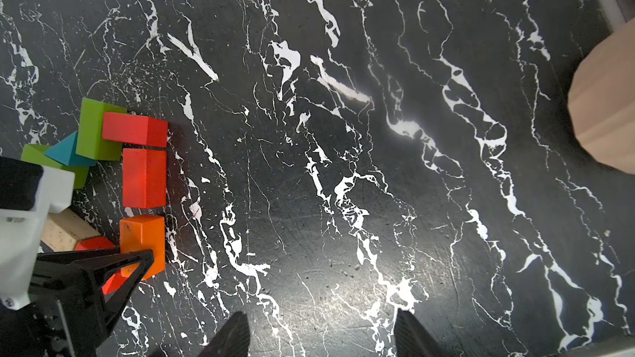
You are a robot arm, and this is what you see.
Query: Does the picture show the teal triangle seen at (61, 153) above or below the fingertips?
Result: above
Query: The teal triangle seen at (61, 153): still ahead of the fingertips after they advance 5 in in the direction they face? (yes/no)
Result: yes
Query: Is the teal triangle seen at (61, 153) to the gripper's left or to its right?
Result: left
